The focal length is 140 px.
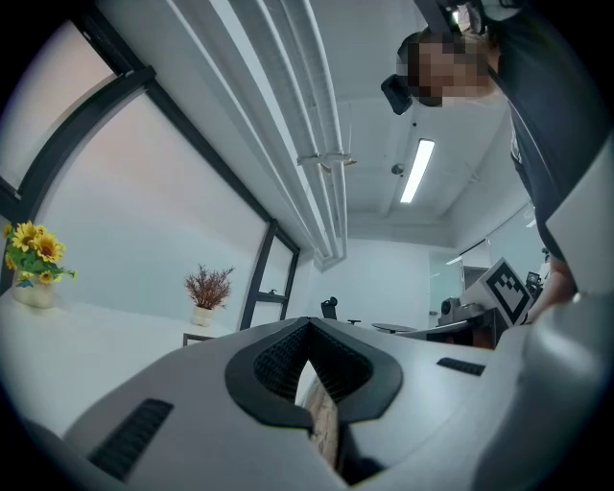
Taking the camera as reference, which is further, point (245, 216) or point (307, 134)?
point (245, 216)

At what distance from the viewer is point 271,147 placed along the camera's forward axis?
102.7cm

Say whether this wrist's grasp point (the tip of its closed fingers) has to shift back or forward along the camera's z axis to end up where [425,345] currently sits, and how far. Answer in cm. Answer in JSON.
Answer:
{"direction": "back", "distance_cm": 5.9}

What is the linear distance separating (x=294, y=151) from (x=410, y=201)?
87.92 inches

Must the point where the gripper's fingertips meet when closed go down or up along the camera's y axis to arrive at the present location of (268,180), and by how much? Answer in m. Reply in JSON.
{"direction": "up", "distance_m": 0.589}

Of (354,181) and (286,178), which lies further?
(354,181)

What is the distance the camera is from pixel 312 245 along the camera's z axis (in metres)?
2.339

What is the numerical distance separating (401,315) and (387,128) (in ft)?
10.956

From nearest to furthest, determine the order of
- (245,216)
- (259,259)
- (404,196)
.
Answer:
1. (245,216)
2. (259,259)
3. (404,196)

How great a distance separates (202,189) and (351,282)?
9.758 ft

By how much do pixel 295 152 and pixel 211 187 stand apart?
733mm

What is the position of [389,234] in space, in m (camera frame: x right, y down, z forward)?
(1.948, -0.281, 3.189)

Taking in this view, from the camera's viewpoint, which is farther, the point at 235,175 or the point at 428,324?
the point at 428,324

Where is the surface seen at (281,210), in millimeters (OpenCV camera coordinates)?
(-273, -381, 1507)

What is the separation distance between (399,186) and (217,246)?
3.355 meters

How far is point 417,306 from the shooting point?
2418mm

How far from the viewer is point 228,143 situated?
78.9cm

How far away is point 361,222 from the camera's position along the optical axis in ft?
11.494

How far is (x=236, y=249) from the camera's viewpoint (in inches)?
49.36

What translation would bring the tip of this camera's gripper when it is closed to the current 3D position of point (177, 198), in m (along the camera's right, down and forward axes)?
(-0.818, -0.354, 0.591)

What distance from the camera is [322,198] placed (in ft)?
4.989

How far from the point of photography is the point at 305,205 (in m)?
1.738

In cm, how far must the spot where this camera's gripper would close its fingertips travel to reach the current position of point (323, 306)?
246.7

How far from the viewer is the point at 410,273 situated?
2711mm

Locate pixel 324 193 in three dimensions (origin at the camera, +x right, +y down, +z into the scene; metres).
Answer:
(0.182, -0.553, 1.455)

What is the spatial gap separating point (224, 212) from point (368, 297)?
2913mm

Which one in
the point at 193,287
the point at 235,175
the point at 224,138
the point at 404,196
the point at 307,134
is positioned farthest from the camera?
the point at 404,196
